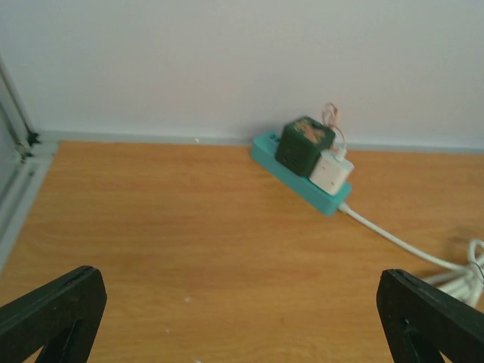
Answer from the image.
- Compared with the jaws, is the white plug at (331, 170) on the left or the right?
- Right.
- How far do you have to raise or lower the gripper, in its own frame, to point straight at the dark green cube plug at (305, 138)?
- Down by 4.4 centimeters.
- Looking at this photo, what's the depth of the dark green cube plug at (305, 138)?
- 37.3 centimeters.
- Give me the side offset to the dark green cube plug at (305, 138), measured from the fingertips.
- Right by 7.7 centimeters.
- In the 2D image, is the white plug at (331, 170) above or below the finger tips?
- Above.
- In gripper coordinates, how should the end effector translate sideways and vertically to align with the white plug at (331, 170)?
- Right by 11.2 centimeters / down by 8.3 centimeters.
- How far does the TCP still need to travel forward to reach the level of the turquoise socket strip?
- 35.3 centimeters.
